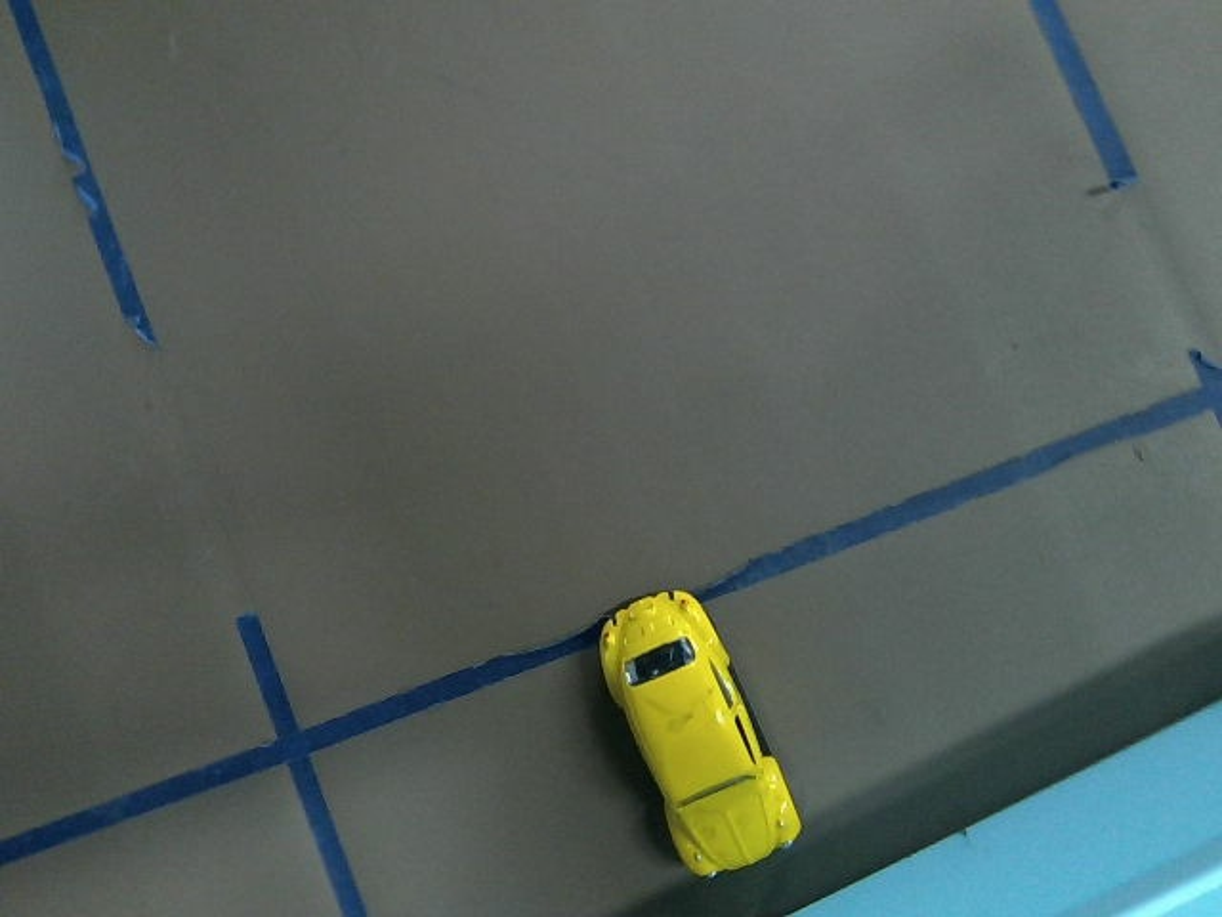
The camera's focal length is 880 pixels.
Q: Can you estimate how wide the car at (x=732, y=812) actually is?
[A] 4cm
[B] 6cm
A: A
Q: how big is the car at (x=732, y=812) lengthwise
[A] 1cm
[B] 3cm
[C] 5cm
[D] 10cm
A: D
